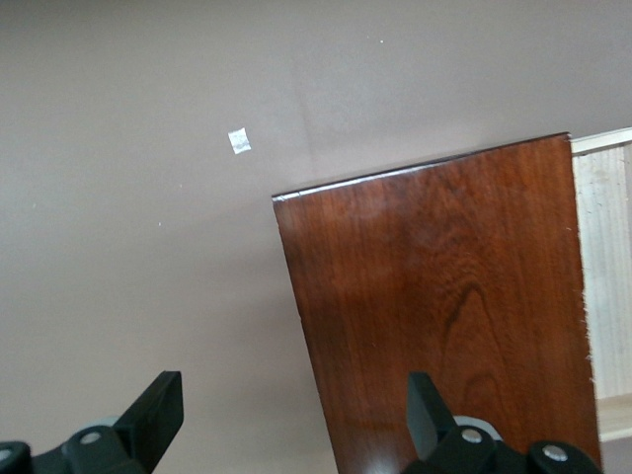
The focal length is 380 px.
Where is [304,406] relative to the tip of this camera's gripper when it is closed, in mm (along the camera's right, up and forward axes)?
(-12, -195, 430)

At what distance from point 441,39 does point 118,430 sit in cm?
54.3

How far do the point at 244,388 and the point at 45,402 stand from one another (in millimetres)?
320

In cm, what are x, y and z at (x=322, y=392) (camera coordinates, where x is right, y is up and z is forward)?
(0.3, -14.2, 35.9)

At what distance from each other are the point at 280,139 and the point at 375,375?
1.079 feet

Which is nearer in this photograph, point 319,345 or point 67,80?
point 319,345

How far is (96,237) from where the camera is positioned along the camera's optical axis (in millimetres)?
552

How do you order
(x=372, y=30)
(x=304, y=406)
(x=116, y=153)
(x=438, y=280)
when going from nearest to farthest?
(x=438, y=280), (x=372, y=30), (x=116, y=153), (x=304, y=406)

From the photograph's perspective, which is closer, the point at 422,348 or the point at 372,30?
the point at 422,348

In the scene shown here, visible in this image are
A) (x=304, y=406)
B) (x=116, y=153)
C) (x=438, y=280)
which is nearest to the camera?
(x=438, y=280)

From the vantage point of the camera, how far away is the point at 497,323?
344 millimetres

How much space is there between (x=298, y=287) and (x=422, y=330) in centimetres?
11.8

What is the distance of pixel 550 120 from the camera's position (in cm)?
51.0

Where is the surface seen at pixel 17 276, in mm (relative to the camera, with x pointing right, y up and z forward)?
(-450, -52, 566)

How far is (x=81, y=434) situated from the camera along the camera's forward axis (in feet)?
0.365

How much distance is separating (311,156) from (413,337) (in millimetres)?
287

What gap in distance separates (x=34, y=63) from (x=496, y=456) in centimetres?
66.5

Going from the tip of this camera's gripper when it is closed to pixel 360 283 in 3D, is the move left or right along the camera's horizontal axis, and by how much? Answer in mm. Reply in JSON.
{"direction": "right", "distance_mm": 47}

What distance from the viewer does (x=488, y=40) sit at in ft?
1.619

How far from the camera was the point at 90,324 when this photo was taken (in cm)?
57.7

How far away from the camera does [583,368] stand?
0.351m

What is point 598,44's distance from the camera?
1.613 feet

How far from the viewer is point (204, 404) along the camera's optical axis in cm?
59.6

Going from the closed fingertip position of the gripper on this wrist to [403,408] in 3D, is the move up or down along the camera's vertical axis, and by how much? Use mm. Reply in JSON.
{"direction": "down", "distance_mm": 96}

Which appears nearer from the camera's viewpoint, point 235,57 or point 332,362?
point 332,362

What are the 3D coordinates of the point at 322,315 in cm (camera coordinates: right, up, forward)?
(0.3, -6.7, 34.5)

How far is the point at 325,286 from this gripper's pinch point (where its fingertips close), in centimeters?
17.8
